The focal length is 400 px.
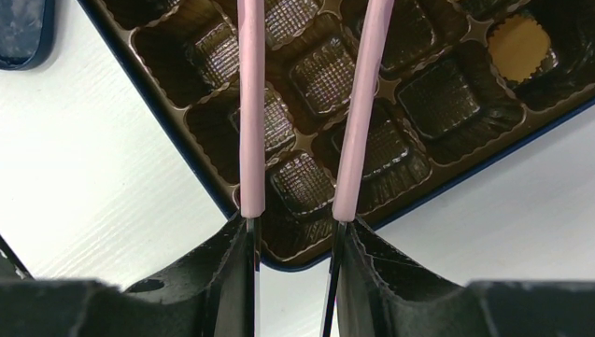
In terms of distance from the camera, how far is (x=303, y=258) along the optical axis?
0.619ft

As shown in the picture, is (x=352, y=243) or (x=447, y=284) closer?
(x=447, y=284)

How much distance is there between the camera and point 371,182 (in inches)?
8.27

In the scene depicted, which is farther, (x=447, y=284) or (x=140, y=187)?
(x=140, y=187)

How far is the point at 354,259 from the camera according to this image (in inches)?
3.60

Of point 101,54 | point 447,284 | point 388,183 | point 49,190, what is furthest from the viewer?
point 49,190

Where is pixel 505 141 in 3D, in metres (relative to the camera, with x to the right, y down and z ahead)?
(0.087, -0.011, 0.166)

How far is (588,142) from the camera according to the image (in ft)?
0.688

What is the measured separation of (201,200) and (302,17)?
125mm

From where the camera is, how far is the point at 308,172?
0.721 ft

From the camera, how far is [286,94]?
196 mm

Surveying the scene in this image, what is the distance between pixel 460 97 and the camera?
209mm

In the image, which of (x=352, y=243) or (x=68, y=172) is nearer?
(x=352, y=243)

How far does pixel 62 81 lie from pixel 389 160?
0.674 ft

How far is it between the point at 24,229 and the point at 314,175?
207 mm

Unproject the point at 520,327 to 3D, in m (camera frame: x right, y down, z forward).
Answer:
(0.018, 0.013, 0.032)

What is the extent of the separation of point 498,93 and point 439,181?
5.0 cm

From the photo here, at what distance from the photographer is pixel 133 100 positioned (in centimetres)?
24.6

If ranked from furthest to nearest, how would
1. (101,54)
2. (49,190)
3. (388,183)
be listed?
(49,190)
(101,54)
(388,183)

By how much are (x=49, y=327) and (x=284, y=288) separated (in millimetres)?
232

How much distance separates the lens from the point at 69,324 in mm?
32

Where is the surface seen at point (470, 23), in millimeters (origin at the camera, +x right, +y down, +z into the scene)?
(71, -59, 163)

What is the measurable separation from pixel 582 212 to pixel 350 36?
0.522 feet
